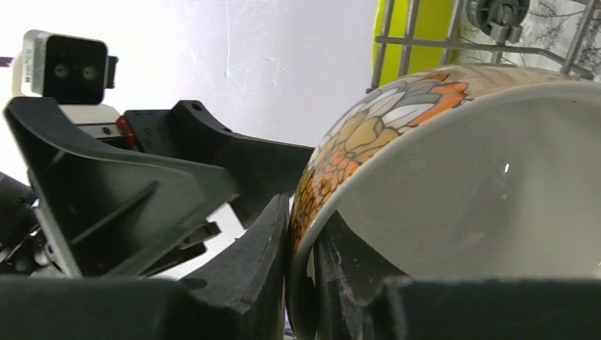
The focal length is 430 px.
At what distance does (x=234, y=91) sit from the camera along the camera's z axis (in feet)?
1.93

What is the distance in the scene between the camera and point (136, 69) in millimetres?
564

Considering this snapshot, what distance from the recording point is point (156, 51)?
551 mm

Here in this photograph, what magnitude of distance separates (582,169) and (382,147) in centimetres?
8.9

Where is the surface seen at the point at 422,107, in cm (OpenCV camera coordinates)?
(2.9, -1.5, 10.2)

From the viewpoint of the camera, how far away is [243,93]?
58.9 centimetres

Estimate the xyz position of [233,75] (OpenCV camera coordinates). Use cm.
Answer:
(-9.1, -12.9, 57.4)

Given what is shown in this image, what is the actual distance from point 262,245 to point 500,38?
181mm

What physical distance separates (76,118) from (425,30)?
251mm

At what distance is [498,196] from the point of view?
0.539 feet

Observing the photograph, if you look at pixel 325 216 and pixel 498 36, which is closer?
pixel 325 216

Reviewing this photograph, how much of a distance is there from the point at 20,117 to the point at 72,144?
32 millimetres

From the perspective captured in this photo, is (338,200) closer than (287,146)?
Yes

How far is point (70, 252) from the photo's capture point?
0.19m

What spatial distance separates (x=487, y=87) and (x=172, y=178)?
0.416 ft

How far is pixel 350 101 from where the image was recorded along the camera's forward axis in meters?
0.60

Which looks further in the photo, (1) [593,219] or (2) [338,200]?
(1) [593,219]

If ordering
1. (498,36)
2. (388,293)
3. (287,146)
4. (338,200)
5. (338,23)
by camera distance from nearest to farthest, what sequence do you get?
(388,293) < (338,200) < (498,36) < (287,146) < (338,23)

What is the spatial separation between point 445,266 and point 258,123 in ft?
1.55

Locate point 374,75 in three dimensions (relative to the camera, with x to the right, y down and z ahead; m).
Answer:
(0.039, -0.050, 0.223)

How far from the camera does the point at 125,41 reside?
54.2 centimetres

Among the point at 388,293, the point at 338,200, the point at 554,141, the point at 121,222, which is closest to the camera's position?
the point at 388,293

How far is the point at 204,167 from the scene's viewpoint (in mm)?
175
